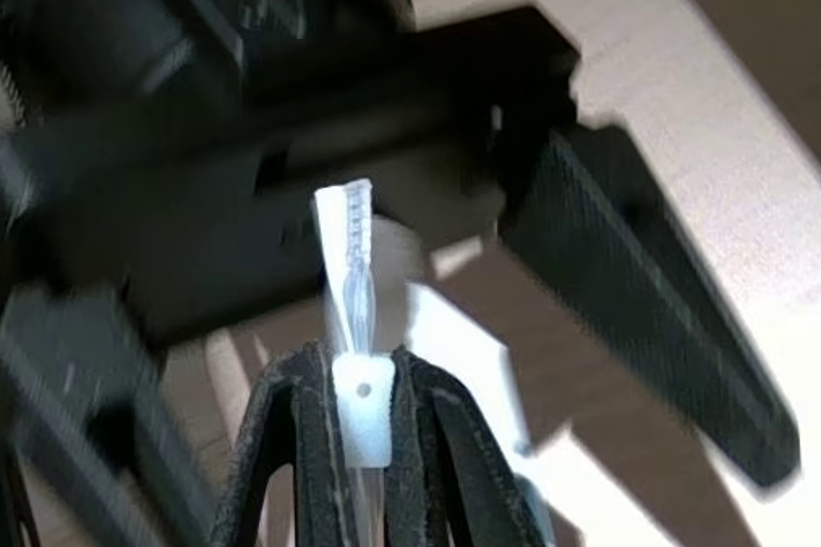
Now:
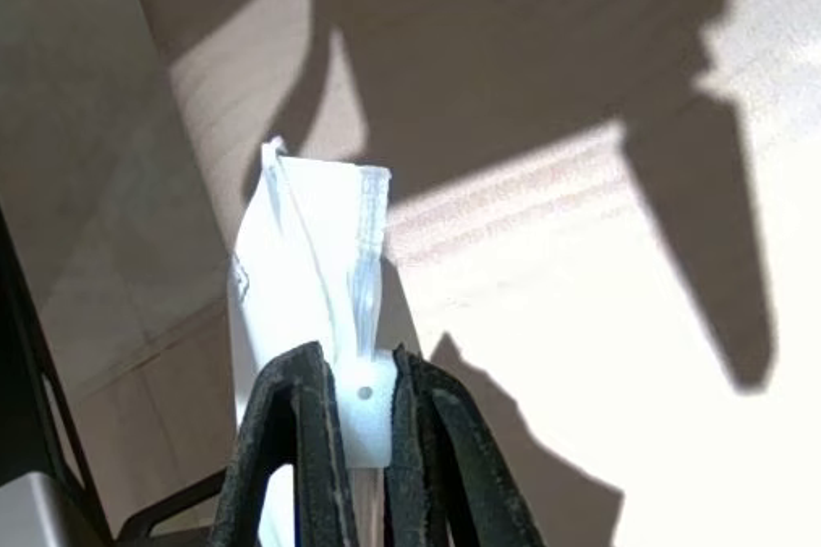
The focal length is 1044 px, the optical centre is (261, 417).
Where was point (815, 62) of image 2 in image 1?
[782, 265]
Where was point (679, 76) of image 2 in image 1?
hidden
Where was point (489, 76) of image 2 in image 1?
[480, 260]
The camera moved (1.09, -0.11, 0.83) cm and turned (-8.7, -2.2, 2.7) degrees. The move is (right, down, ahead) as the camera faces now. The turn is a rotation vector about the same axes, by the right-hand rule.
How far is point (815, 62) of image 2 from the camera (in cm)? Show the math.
Same point in image 1: (782, 265)
Lens distortion: too large to triangulate
Depth by eye ~ 27.9 cm
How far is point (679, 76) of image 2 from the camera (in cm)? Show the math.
Same point in image 1: hidden, so can't triangulate
Depth by eye ~ 29.6 cm
